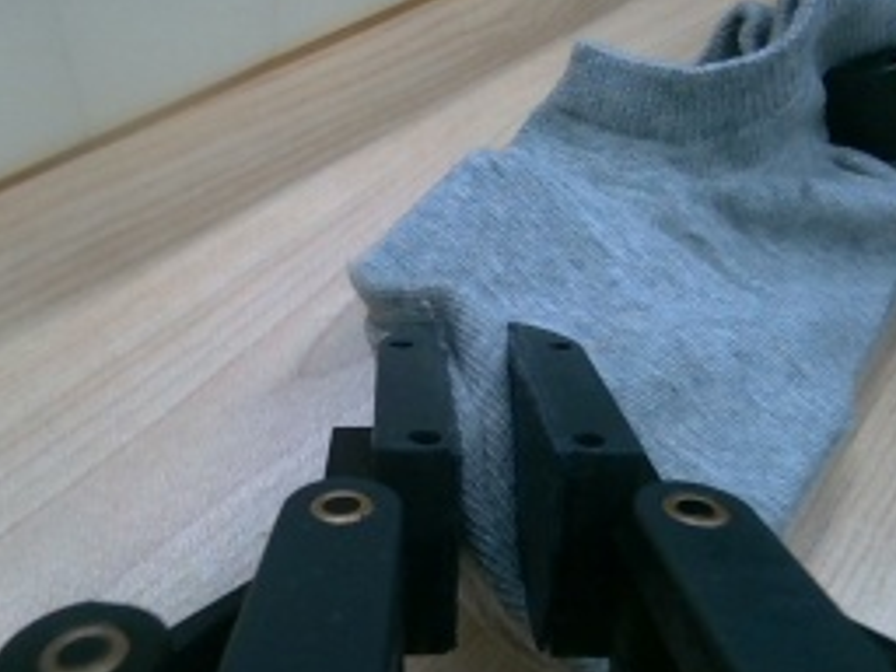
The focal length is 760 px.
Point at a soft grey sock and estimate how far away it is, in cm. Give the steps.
Location: (673, 232)
Edge pixels: (574, 57), (807, 488)
Apparent size = √((807 - 574)² + (488 - 57)²) = 490 px
Real size ≈ 8.2 cm
Depth = focal length · real size / apparent size = 760 · 8.2 / 490 = 12.7 cm
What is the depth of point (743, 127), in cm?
13.8
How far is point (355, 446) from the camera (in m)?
0.090
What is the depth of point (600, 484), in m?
0.074
